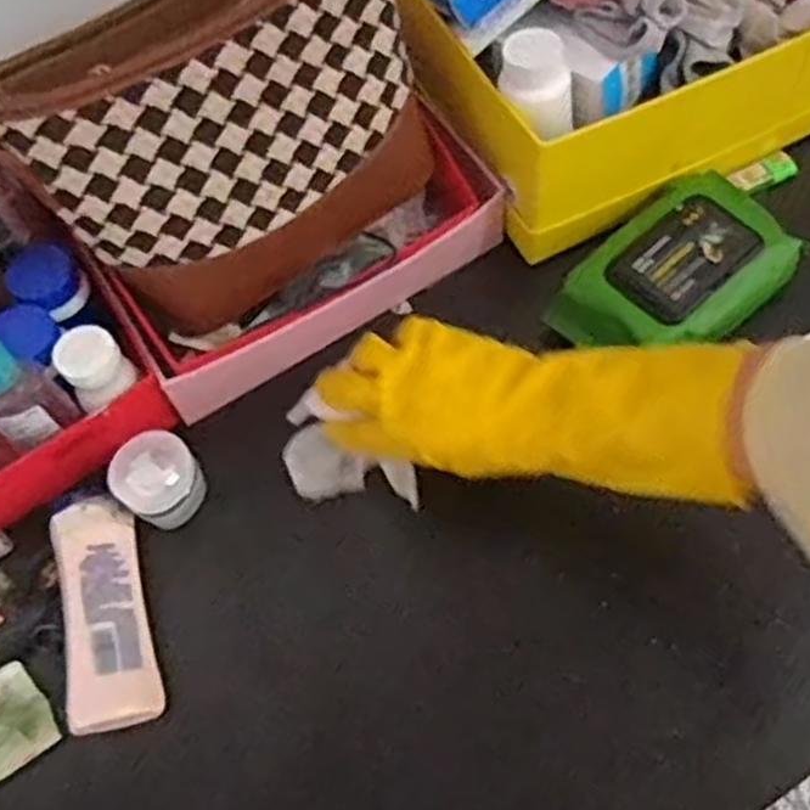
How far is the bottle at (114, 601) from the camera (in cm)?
52.1
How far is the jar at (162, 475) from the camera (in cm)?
54.7
